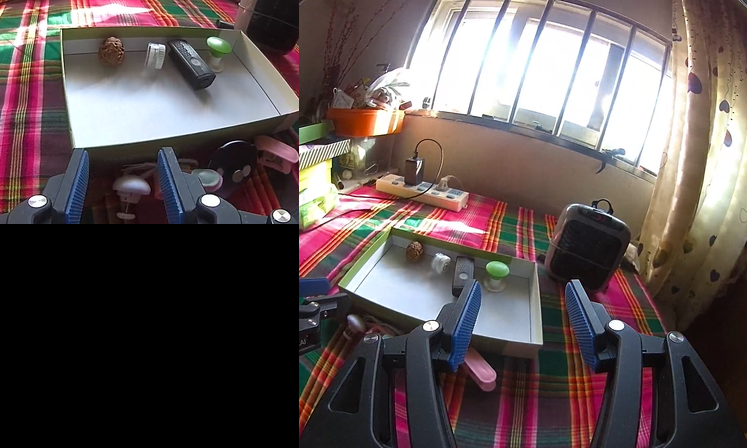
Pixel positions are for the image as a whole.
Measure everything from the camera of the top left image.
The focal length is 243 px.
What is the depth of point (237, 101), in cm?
24.8
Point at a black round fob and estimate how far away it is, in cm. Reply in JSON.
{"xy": [234, 165], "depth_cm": 17.0}
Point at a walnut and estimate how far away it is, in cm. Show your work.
Pixel: (110, 50)
Opposite edges: (106, 64), (118, 38)
Apparent size = sqrt((118 - 106)^2 + (64 - 38)^2) = 29 px
Actual size ≈ 2.9 cm
Depth = focal length * actual size / apparent size = 243 * 2.9 / 29 = 24.3 cm
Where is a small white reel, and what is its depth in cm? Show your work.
Pixel: (155, 56)
Opposite edges: (153, 68), (157, 43)
Apparent size = sqrt((157 - 153)^2 + (68 - 43)^2) = 25 px
Actual size ≈ 2.6 cm
Depth = focal length * actual size / apparent size = 243 * 2.6 / 25 = 25.3 cm
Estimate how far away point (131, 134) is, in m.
0.20
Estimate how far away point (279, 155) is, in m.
0.18
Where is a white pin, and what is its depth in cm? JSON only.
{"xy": [130, 189], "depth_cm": 14.5}
